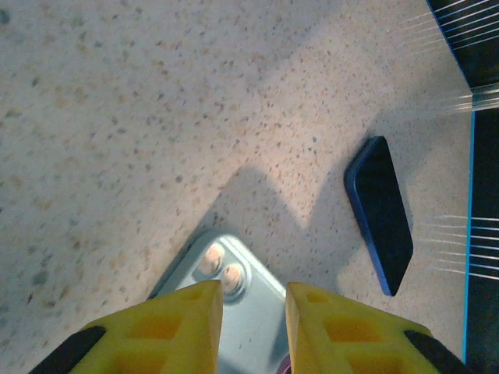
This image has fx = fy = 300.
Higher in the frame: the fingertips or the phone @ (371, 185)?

the phone @ (371, 185)

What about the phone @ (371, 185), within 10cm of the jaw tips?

no

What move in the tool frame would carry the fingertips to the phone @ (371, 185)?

9.7cm to the right / 4.0cm down / 15.8cm forward

